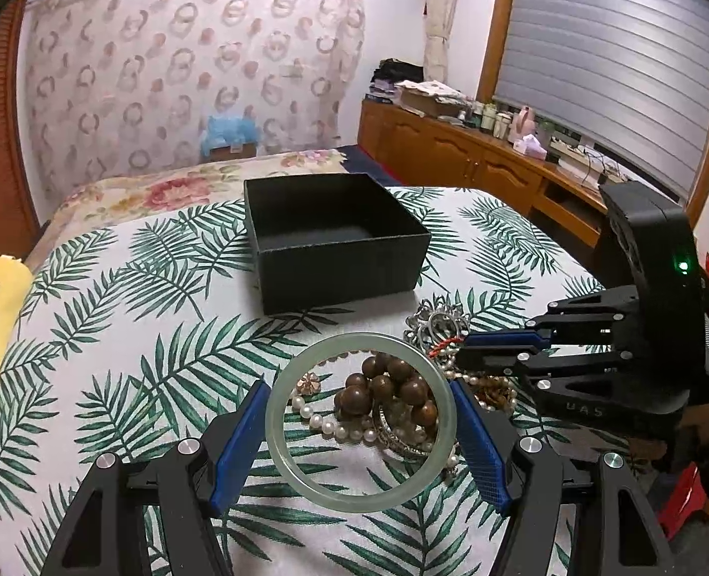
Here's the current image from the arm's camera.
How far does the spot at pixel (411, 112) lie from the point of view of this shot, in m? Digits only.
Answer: 1.688
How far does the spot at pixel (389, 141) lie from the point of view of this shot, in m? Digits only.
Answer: 1.933
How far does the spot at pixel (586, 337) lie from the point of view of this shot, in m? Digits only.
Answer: 0.157
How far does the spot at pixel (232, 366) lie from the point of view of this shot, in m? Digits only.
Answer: 0.183
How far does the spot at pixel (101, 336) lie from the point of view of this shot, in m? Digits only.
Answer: 0.178
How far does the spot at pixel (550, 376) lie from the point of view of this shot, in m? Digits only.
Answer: 0.134
